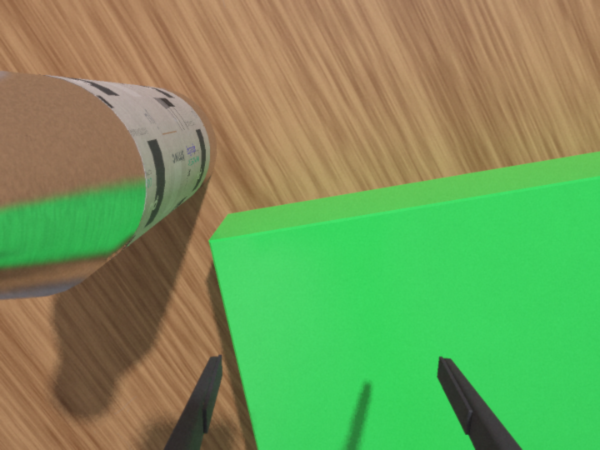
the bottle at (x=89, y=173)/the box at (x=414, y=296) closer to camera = the bottle
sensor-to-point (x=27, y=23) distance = 0.19 meters
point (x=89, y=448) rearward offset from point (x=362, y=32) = 0.05 meters
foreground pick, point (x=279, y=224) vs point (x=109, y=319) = point (x=279, y=224)
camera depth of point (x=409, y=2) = 0.19 meters
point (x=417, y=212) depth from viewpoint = 0.17 meters
